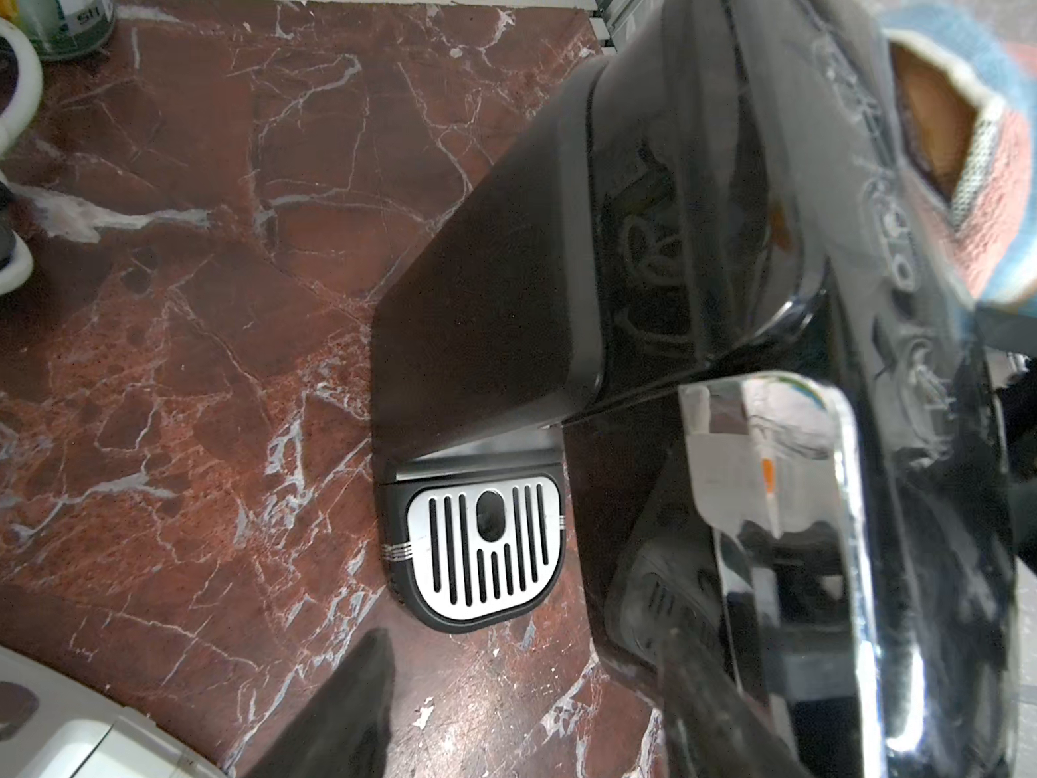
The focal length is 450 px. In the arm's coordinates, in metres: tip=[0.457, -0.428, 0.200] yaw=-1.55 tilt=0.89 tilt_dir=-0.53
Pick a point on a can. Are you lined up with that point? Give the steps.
Can: at (66, 28)
Spot straight below the gripper: (346, 570)
Offset right in the image ≈ -0.146 m
Offset up in the image ≈ 0.228 m
Image right, in the arm's axes = (cos(yaw), sin(yaw)) = (cos(-1.55), sin(-1.55)) = (0.021, -1.000)
Image up, in the arm's axes = (-sin(yaw), cos(yaw)) = (1.000, 0.021)
Move = offset right × image right + offset up × image up = -0.146 × (0.021, -1.000) + 0.228 × (1.000, 0.021) = (0.225, 0.151) m
Target = tip + move = (0.457, -0.428) + (0.225, 0.151) = (0.682, -0.277) m
Distance to move = √(0.225² + 0.151²) = 0.271 m
Lined up (within 0.02 m)? 0.271 ≥ 0.02, so no
